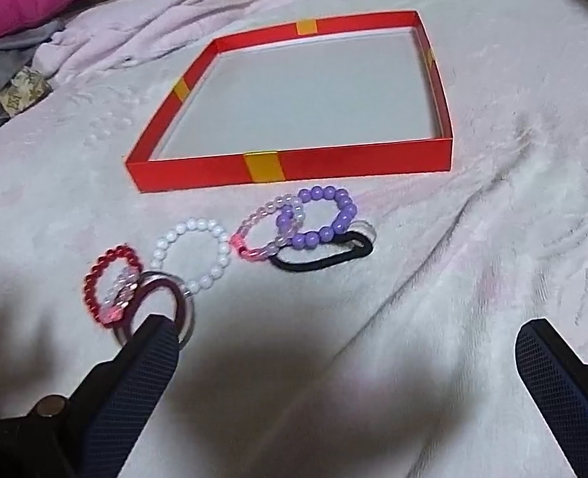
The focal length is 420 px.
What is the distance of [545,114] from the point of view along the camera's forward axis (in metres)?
0.312

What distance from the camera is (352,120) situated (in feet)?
1.125

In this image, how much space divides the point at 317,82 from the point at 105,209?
0.243 metres

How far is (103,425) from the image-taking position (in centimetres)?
7.2

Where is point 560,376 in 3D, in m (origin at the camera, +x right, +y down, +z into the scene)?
(0.059, 0.033, 0.076)

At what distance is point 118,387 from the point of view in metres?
0.080

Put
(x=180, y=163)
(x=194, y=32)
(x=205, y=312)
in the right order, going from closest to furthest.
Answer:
(x=205, y=312)
(x=180, y=163)
(x=194, y=32)

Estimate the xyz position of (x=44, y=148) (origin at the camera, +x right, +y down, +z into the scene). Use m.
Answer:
(-0.341, -0.111, 0.477)

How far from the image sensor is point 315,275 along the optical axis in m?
0.257

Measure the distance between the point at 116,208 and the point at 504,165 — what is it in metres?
0.330

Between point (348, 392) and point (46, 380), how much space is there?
0.219 m

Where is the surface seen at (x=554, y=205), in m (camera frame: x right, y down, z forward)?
(0.177, -0.020, 0.243)

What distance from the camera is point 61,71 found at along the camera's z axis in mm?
692

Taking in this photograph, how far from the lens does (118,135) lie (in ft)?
1.464

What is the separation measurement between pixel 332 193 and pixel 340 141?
0.199 ft

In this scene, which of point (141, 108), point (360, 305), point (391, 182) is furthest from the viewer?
point (141, 108)

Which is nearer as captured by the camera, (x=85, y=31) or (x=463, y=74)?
(x=463, y=74)

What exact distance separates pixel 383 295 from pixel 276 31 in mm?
389

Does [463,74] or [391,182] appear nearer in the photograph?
[391,182]

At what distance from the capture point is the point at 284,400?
214 mm

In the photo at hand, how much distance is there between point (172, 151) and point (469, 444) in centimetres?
34.0

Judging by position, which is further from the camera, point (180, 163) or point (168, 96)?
point (168, 96)

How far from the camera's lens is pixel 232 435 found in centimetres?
20.9
